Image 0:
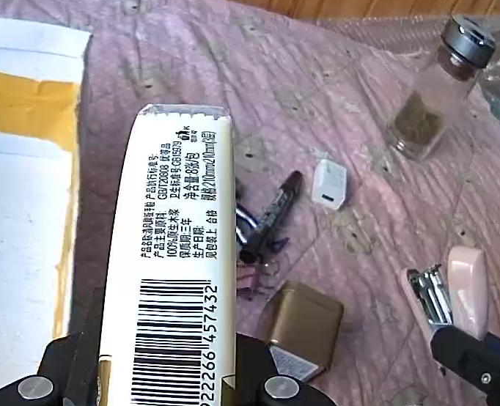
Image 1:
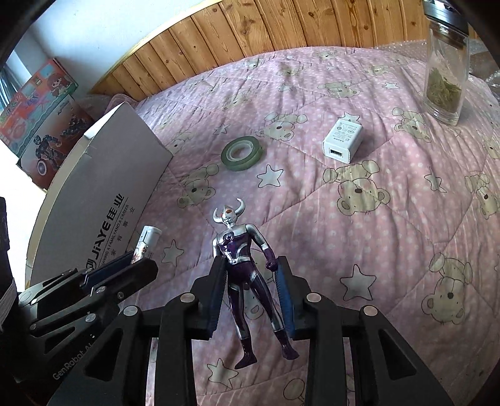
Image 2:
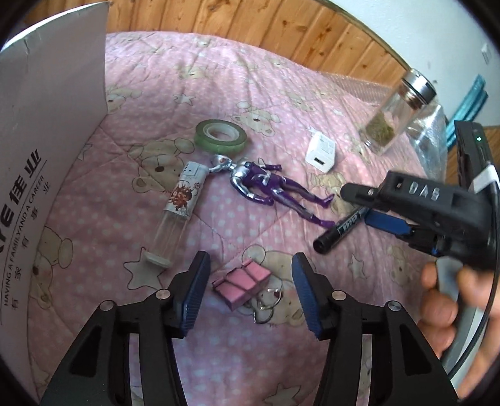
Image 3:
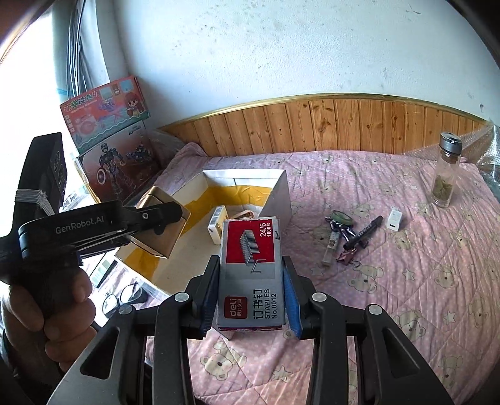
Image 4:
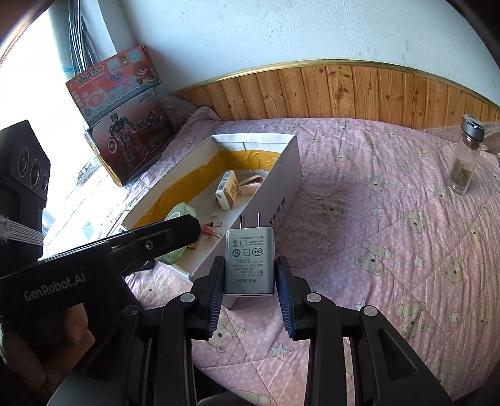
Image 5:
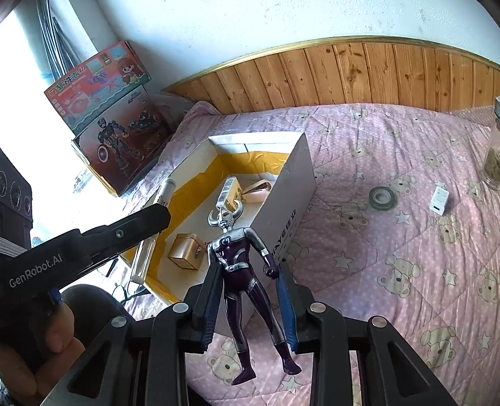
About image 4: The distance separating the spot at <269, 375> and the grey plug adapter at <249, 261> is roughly 199 mm.
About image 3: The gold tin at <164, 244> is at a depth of 155 mm.
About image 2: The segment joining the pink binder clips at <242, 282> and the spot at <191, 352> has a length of 56 mm.
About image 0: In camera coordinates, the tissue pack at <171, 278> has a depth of 80 mm.
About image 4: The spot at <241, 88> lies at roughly 686 mm from the camera.
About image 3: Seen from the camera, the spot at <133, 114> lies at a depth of 788 mm.
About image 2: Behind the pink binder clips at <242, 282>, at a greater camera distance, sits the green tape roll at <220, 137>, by 57 mm.
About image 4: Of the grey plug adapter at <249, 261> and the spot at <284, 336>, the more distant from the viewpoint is the spot at <284, 336>.
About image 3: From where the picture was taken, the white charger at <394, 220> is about 316 mm away.
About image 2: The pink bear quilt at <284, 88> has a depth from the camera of 302 mm.
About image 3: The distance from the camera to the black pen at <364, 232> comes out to 321 mm.
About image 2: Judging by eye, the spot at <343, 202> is 197 mm from the camera.
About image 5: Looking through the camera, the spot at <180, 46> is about 641 mm away.
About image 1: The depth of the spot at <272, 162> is 196 mm.
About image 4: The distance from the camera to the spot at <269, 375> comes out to 182 mm.
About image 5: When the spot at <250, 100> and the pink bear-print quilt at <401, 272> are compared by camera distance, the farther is the spot at <250, 100>.
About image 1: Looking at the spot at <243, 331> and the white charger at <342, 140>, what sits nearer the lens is the spot at <243, 331>.
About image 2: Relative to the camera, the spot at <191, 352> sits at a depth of 87 mm.
